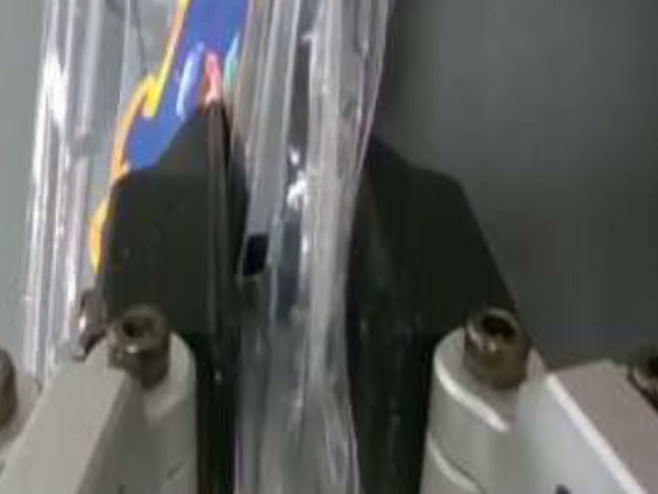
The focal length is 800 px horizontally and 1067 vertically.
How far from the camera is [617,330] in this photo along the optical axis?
14.3cm

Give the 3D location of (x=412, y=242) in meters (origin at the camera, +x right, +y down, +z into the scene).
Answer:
(0.011, -0.001, 0.112)

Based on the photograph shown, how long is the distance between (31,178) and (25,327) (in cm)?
3.8

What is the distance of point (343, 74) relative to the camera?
122 millimetres

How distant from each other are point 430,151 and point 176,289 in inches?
3.17

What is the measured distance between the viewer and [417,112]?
0.17m

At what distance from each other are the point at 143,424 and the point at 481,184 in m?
0.09

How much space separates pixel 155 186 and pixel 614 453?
0.209ft

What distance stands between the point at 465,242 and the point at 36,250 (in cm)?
14.9

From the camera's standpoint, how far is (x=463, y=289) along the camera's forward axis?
106 millimetres

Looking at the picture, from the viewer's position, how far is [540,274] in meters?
0.15

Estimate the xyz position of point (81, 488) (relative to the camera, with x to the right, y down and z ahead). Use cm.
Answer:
(-2.3, 1.6, 7.2)

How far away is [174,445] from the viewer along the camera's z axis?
3.58 inches

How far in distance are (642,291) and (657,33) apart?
34 millimetres

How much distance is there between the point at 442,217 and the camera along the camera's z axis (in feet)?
0.38

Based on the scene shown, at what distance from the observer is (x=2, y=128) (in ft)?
0.83

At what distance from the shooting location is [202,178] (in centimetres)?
11.6

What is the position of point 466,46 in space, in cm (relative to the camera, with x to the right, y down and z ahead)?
(2.7, -3.1, 16.5)
